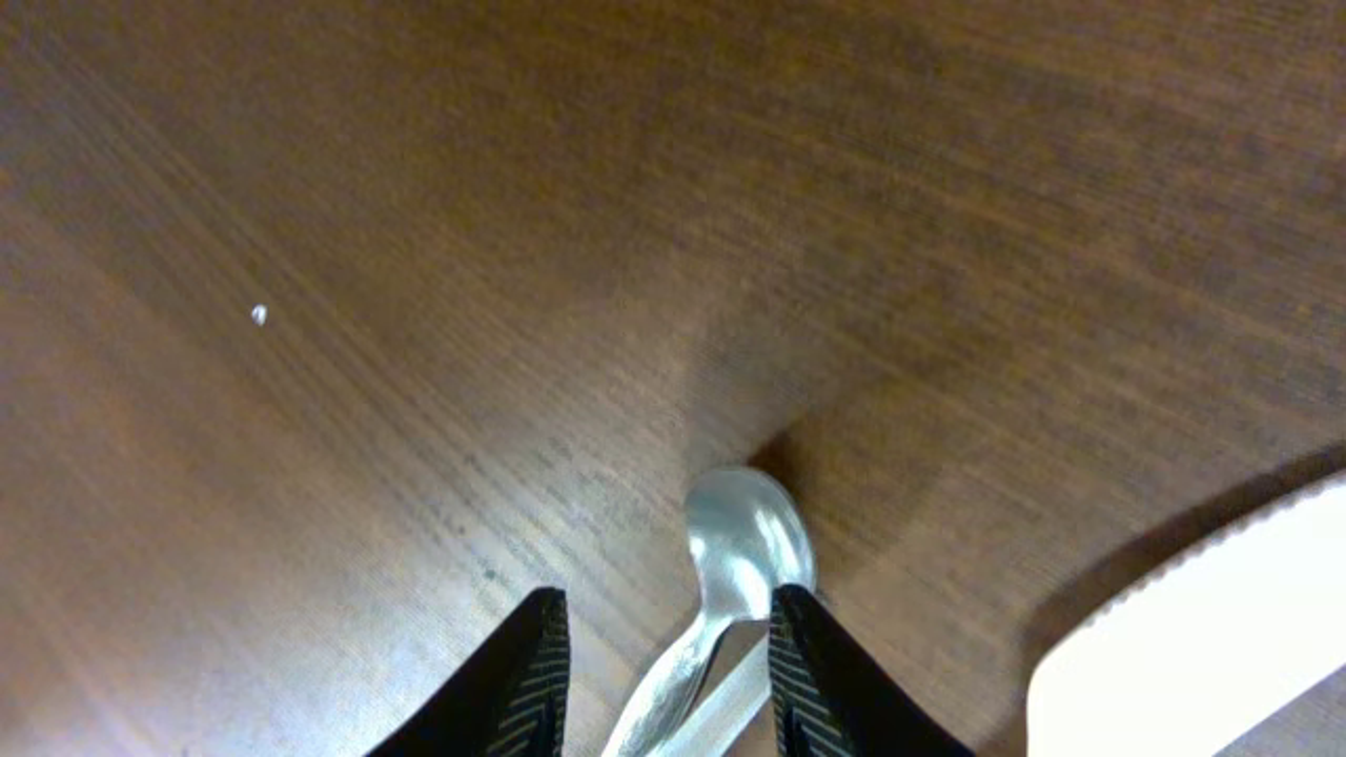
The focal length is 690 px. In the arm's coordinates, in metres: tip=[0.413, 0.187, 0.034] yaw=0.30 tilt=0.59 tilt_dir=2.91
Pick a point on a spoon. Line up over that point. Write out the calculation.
Spoon: pixel (749, 547)
Spot straight below the gripper: (758, 542)
Offset right in the image: about -0.002 m
Offset up in the image: about -0.002 m
Image right, in the arm's axes = (cos(yaw), sin(yaw)) = (cos(0.30), sin(0.30)) = (0.955, 0.296)
Image up, in the arm's axes = (-sin(yaw), cos(yaw)) = (-0.296, 0.955)
Move = offset right * image right + offset up * image up = -0.002 * (0.955, 0.296) + (-0.002) * (-0.296, 0.955) = (-0.001, -0.003) m
Goal = tip + move = (0.413, 0.187) + (-0.001, -0.003) = (0.412, 0.184) m
Distance to move = sqrt((-0.001)^2 + (-0.003)^2) = 0.003 m
Lined up already (within 0.02 m)? 0.003 < 0.02, so yes
